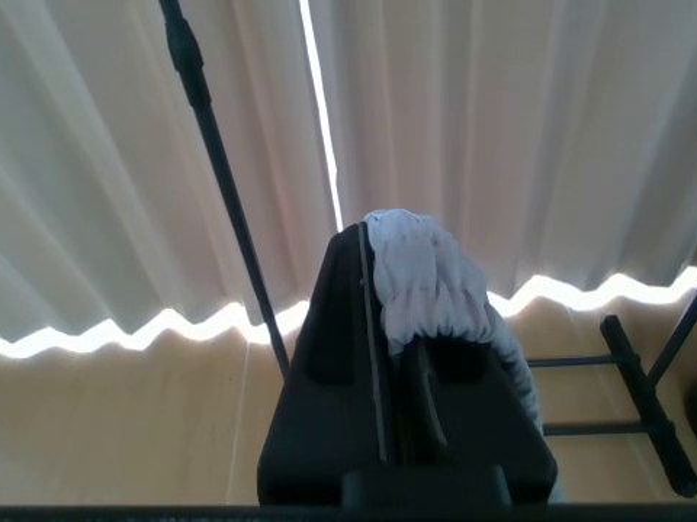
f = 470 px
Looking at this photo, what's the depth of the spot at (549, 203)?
~1067 millimetres
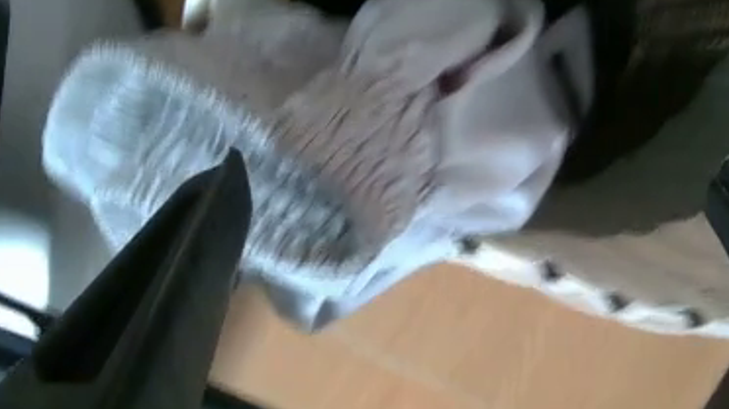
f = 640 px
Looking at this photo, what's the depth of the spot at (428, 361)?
~782 millimetres
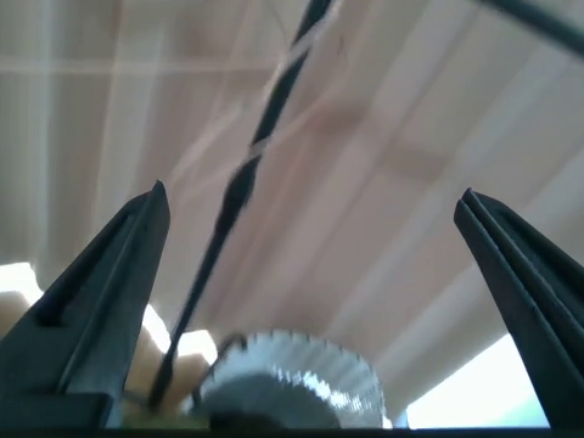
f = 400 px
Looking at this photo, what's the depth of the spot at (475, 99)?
~774 millimetres
